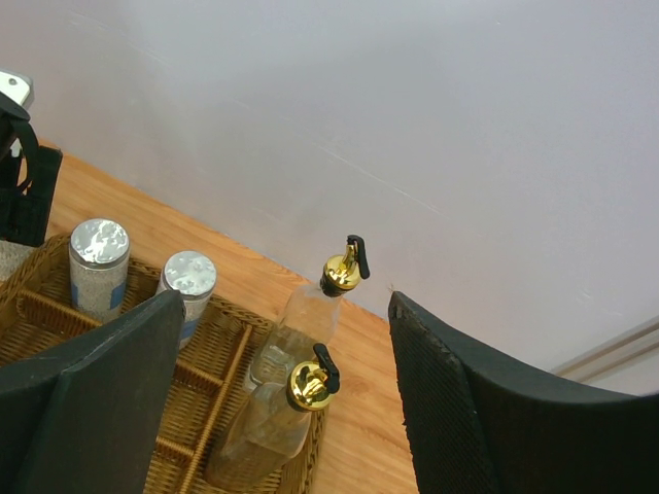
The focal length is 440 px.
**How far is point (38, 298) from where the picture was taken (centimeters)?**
46.9

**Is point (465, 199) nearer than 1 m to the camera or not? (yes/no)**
Yes.

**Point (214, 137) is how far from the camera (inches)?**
23.7

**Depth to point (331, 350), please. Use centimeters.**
67.7

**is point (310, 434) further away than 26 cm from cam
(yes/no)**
Yes.

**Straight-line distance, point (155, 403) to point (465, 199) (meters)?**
0.519

